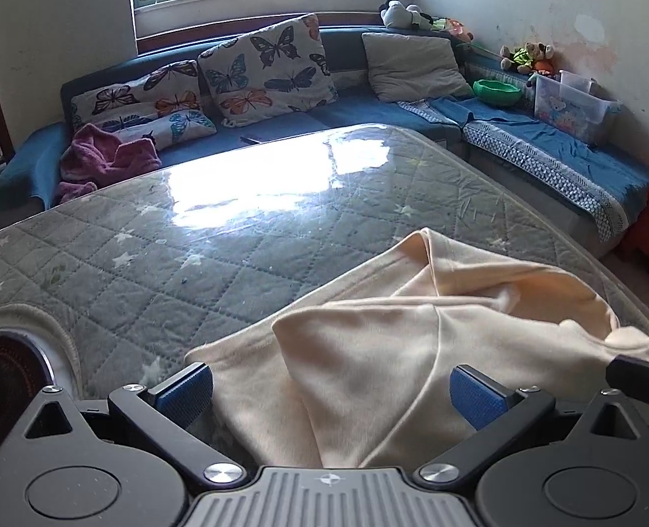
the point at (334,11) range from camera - 2206 millimetres
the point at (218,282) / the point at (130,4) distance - 1791 millimetres
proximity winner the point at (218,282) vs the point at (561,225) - the point at (218,282)
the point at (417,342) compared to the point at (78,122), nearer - the point at (417,342)
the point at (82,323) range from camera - 255 millimetres
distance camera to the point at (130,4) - 1249 millimetres
